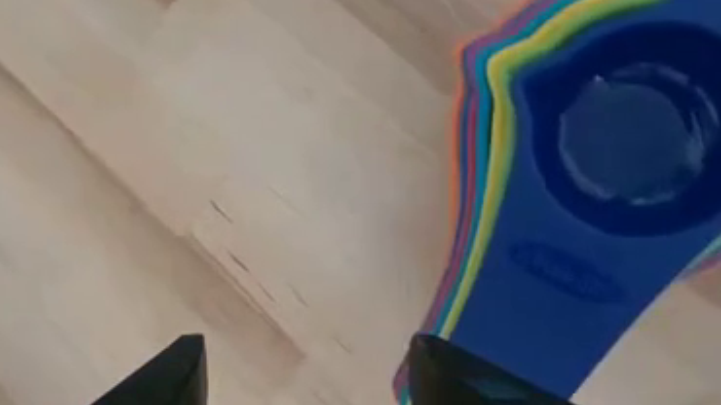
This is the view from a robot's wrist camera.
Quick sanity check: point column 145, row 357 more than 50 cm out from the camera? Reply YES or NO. NO
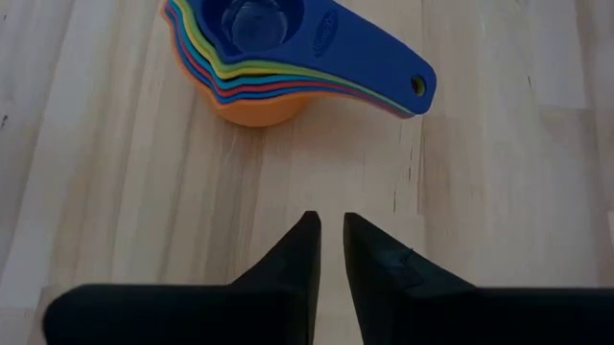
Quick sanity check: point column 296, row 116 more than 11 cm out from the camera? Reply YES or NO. YES
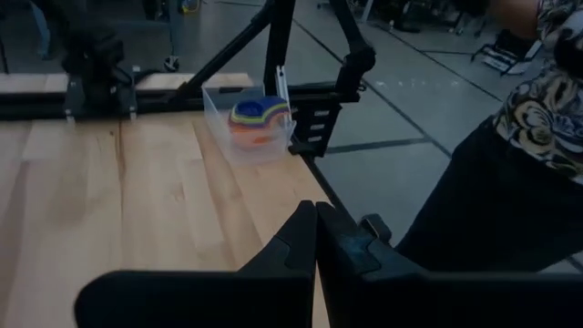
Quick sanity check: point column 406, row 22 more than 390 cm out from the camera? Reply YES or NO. YES
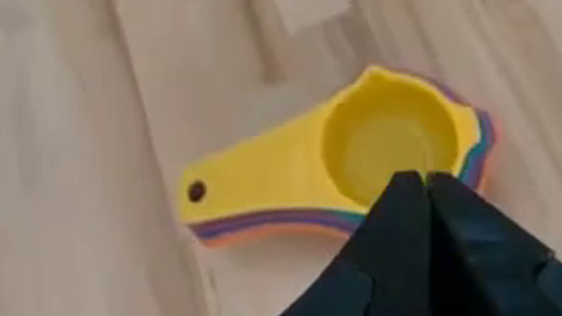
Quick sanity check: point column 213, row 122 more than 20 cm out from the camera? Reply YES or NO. YES
